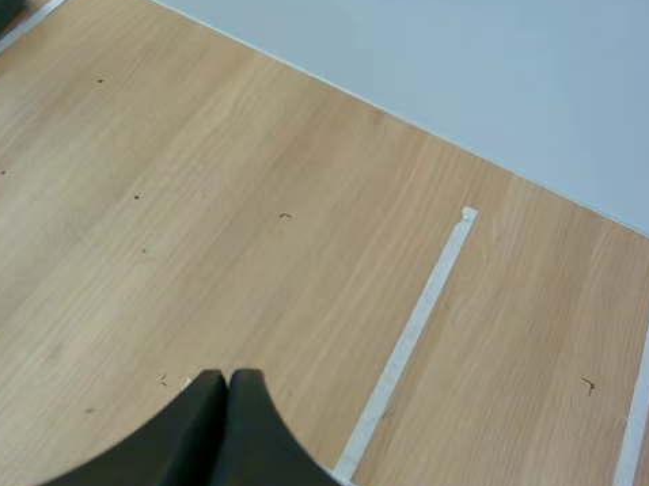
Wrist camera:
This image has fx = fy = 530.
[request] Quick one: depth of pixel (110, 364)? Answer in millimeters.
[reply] About 345 millimeters.
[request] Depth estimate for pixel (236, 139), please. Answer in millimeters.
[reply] About 451 millimeters.
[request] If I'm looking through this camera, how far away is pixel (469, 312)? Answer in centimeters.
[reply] About 40.0 centimeters.
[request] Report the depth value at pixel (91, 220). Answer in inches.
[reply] About 15.5 inches.
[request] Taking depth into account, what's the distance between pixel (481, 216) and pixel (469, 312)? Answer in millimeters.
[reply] About 89 millimeters.
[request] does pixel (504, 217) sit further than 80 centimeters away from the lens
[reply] No.
